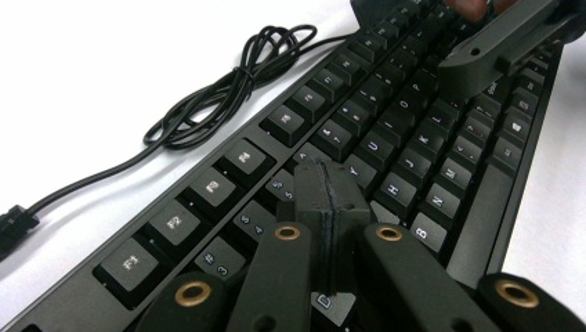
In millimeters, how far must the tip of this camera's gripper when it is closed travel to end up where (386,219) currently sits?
34

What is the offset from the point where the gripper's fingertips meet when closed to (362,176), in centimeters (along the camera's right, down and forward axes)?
(2.1, -0.2, 2.0)

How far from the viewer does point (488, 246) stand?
0.128 m

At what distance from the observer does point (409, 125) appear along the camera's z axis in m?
0.156

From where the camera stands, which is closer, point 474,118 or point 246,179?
point 246,179

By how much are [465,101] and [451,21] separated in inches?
3.47

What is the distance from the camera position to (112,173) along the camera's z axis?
0.418 feet

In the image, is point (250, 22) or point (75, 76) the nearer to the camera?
point (75, 76)

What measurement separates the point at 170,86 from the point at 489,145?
182 mm

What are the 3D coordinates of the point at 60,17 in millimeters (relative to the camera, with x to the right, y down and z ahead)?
(-146, -94, 188)

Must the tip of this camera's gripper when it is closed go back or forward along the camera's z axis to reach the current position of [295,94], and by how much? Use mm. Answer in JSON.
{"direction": "forward", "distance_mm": 39}

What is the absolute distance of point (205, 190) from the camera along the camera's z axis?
0.381 ft

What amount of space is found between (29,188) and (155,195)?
2.03 inches

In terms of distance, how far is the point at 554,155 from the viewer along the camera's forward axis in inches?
7.44

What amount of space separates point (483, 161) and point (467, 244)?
5.3 cm

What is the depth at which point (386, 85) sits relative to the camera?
0.550 ft

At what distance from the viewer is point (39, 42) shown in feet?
0.570

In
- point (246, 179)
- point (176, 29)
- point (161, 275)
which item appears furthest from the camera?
point (176, 29)

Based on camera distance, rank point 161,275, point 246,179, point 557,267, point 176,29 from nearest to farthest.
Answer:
point 161,275 < point 246,179 < point 557,267 < point 176,29

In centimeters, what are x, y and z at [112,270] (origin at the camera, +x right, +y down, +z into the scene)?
(-5.8, 3.4, 9.7)

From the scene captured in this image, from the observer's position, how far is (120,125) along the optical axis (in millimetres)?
152

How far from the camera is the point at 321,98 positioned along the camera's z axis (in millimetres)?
152

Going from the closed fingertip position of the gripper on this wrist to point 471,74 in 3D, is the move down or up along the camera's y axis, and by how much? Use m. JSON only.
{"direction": "up", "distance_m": 0.039}

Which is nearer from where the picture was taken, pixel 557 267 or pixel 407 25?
pixel 557 267

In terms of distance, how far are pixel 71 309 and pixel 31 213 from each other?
47 mm

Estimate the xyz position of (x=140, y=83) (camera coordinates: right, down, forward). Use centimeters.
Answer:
(-8.6, -4.6, 16.8)

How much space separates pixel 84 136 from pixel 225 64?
8.8cm
